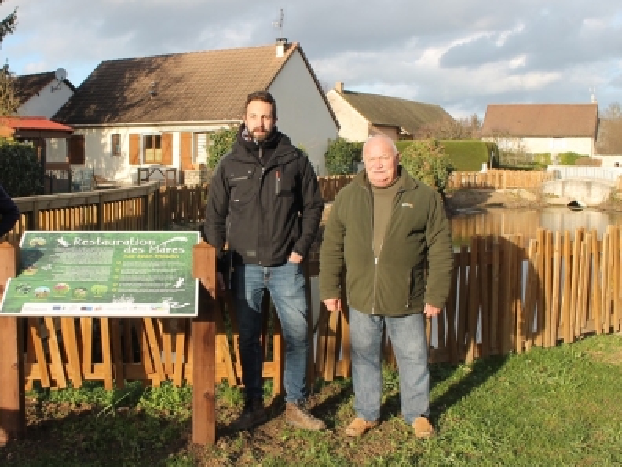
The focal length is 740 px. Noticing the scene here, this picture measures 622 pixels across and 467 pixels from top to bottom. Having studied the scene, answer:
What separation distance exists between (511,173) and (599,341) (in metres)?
32.4

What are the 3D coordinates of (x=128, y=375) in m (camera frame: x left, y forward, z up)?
(1.29, 5.13, -1.00)

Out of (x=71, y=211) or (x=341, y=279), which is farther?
(x=71, y=211)

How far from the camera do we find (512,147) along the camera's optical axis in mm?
57222

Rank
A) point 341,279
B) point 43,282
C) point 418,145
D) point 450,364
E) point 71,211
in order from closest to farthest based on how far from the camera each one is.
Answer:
point 43,282 < point 341,279 < point 450,364 < point 71,211 < point 418,145

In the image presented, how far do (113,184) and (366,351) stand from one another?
25.4 meters

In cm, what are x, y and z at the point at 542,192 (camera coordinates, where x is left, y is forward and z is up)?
(-1044, 3426, 187)

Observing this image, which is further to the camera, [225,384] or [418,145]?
[418,145]

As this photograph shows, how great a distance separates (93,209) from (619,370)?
7170 mm

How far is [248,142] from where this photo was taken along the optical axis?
446 cm

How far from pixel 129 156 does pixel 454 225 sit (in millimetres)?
15023

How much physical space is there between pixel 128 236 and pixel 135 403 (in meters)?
1.27

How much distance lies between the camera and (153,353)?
516 centimetres

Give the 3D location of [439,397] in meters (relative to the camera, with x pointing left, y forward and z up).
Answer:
(-0.90, 5.35, -1.16)

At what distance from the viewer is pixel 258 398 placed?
4.71 meters

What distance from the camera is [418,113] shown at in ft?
208

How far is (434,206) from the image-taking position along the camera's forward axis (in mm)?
4462

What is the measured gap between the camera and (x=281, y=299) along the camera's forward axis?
457cm

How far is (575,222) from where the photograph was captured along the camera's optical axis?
2604cm

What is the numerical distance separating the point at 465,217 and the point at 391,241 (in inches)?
967

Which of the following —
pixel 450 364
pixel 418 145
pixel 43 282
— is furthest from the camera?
pixel 418 145

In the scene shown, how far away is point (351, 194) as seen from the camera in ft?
15.0

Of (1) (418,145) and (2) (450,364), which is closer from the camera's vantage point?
(2) (450,364)
